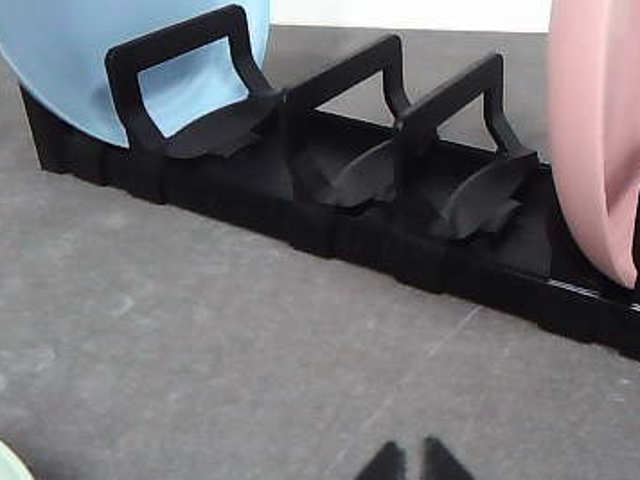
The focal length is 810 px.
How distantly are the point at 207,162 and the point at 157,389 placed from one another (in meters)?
0.18

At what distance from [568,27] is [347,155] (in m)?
0.25

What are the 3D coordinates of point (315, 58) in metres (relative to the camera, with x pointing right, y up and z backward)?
(-0.003, 0.142, -0.649)

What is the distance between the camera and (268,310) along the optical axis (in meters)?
0.36

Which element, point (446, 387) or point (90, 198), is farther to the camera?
point (90, 198)

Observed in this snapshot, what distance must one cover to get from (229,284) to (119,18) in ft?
0.62

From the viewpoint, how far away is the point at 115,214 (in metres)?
0.44

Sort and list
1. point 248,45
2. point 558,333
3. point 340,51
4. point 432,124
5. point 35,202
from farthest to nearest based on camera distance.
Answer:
point 340,51, point 248,45, point 35,202, point 432,124, point 558,333

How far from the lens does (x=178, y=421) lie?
30.5 centimetres

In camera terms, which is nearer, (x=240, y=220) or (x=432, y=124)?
(x=432, y=124)

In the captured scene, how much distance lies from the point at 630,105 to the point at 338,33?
38.4 cm

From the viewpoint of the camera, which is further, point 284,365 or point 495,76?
point 495,76

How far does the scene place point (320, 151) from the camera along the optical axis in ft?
1.59

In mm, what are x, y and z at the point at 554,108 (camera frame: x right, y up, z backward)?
(77, 43, -263)

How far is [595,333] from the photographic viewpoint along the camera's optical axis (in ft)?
1.07

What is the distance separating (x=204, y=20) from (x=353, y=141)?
0.11 meters

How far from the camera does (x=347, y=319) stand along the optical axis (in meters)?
0.35

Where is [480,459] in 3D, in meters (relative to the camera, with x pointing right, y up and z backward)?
(0.056, -0.077, -0.278)

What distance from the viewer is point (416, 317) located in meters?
0.35

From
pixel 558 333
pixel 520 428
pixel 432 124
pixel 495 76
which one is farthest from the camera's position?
pixel 495 76

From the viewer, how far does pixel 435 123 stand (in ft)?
1.22

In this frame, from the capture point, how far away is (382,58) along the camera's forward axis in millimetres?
436

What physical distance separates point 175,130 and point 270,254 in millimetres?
117
